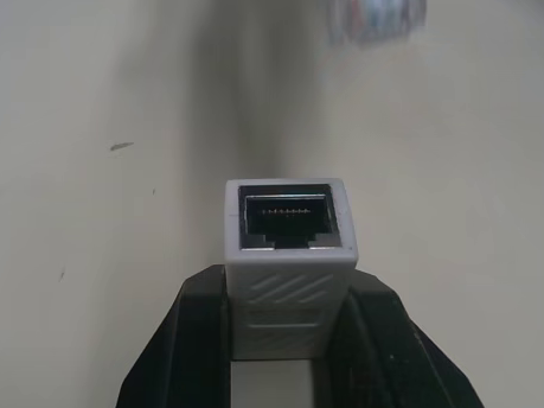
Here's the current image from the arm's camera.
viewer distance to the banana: no banana in view
the white coupler distance from viewpoint: 3.1 in
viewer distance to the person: not in the image
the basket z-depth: not found
